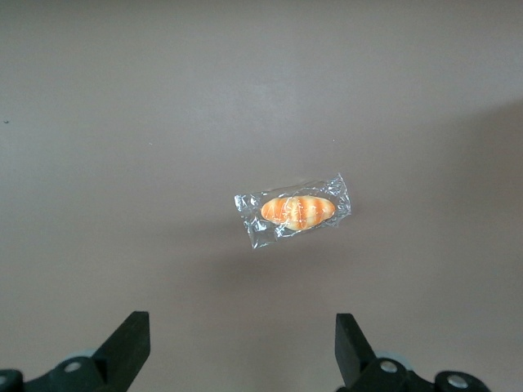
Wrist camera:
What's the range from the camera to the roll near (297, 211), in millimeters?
approx. 558 millimeters
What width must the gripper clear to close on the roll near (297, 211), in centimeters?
approx. 6.3 centimeters
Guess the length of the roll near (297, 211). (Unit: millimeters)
approx. 132 millimeters
